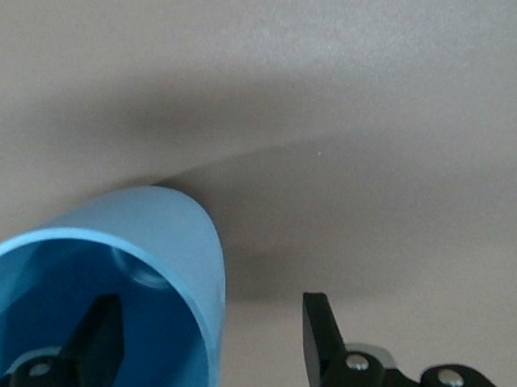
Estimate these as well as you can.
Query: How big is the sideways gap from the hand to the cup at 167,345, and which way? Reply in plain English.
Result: Taken left-right from the claw, the cup at 167,345 is located 2.0 centimeters left.
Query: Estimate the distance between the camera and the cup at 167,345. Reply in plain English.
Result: From the viewpoint of this photo, the cup at 167,345 is 20.1 centimeters away.
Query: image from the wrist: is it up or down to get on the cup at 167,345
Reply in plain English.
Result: As shown by the wrist cam, the gripper reaches the cup at 167,345 in aim by moving down.
